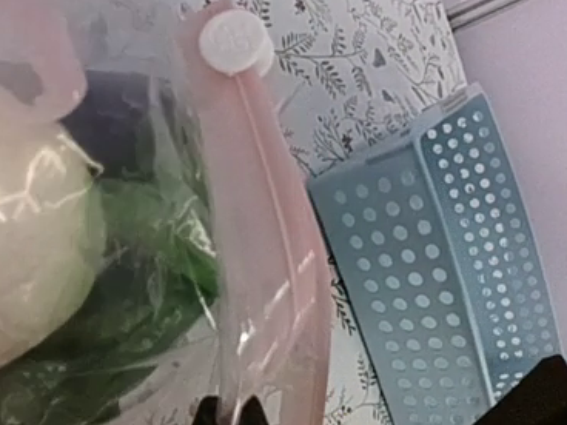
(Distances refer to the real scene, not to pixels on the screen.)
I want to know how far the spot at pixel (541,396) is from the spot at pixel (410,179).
roughly 153 millimetres
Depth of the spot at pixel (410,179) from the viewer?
roughly 283 millimetres
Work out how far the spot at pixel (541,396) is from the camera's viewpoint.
roughly 151 millimetres
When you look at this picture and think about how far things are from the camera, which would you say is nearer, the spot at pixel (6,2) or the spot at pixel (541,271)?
the spot at pixel (6,2)
